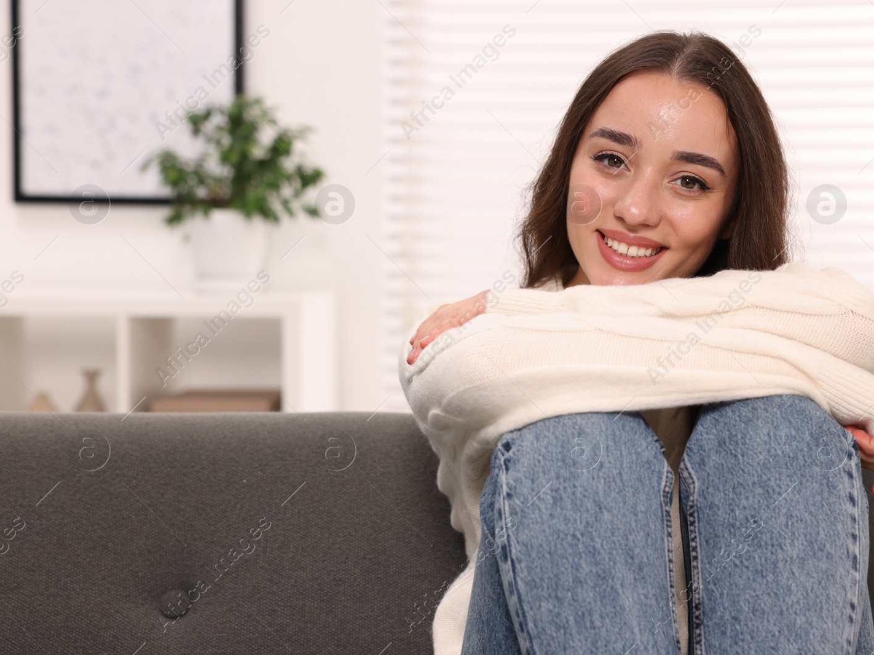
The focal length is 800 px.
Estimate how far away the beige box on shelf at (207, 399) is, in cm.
211.9
